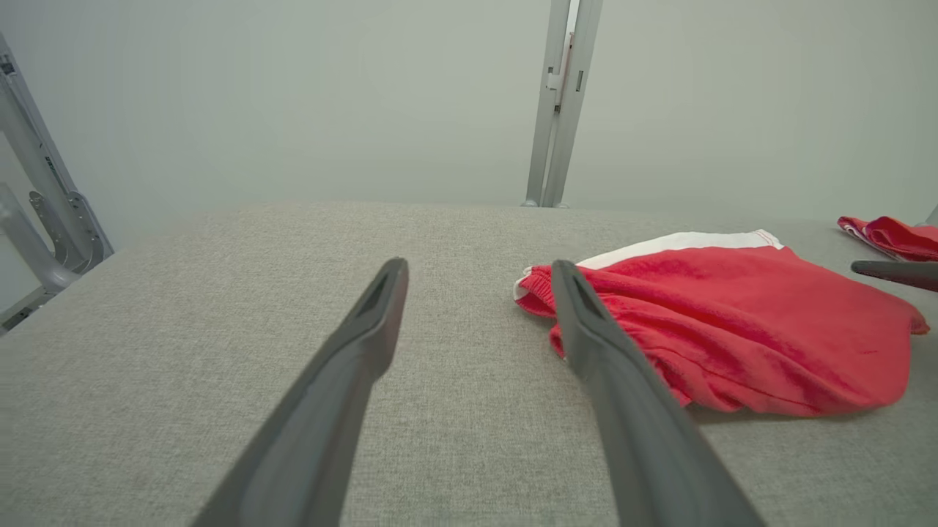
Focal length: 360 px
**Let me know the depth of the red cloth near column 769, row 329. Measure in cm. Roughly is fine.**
21 centimeters

